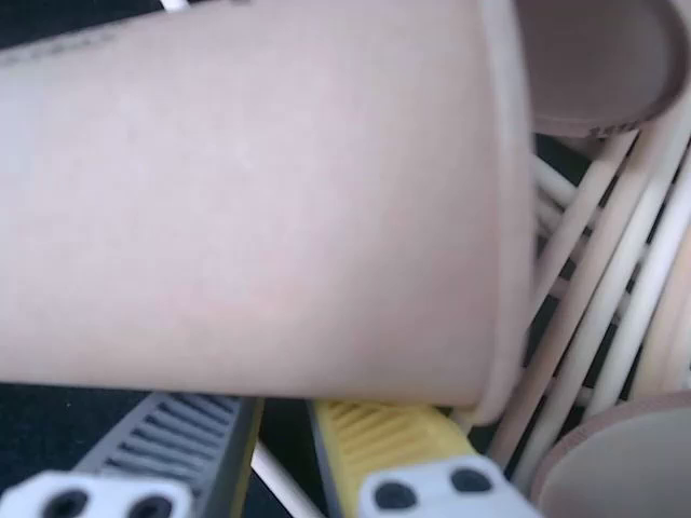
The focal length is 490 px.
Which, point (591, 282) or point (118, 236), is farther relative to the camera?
point (591, 282)

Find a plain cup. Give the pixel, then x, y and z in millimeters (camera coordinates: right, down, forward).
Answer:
[249, 194], at (-12, -8, 68)

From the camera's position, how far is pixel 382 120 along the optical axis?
6.4 cm

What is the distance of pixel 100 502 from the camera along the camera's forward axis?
68 mm

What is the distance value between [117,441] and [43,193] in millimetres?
42

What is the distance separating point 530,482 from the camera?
5.25 inches

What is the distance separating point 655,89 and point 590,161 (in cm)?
2.6

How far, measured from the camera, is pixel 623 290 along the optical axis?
0.135 m

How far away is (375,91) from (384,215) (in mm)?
16

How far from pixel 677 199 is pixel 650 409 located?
5.8 cm

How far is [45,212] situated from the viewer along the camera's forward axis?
0.242ft

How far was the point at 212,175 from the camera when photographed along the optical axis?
6.9cm

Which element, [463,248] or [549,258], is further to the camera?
[549,258]

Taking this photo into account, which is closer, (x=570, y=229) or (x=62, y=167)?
(x=62, y=167)

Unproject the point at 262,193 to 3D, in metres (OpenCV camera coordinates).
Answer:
(-0.010, -0.008, 0.068)

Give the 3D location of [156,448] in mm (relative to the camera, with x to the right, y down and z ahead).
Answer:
(-29, 32, 82)

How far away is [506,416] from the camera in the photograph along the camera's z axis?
13.4cm

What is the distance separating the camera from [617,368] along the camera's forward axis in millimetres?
134
